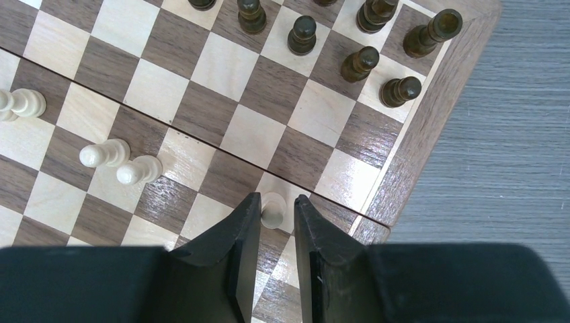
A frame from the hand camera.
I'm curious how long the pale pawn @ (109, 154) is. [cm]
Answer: 2.6 centimeters
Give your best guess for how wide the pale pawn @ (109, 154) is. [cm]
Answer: 1.2 centimeters
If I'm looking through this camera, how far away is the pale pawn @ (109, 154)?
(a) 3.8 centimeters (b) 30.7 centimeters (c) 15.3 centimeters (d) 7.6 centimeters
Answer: c
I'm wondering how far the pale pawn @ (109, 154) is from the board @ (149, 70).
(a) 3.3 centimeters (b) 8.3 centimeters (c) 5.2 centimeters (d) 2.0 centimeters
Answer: c
